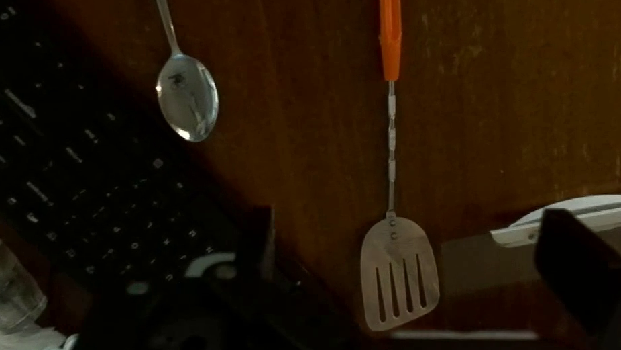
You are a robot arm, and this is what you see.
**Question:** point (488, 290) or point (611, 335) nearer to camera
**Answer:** Comparing point (488, 290) with point (611, 335), the nearer to the camera is point (611, 335).

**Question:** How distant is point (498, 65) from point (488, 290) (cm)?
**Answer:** A straight line from point (488, 290) to point (498, 65) would be 19.7 cm long.

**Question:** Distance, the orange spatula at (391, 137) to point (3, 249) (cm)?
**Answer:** A straight line from the orange spatula at (391, 137) to point (3, 249) would be 31.5 cm long.

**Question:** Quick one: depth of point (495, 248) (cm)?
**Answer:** From the viewpoint of this photo, point (495, 248) is 41.8 cm away.

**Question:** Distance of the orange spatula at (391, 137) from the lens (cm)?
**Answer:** From where the picture was taken, the orange spatula at (391, 137) is about 40.9 cm away.

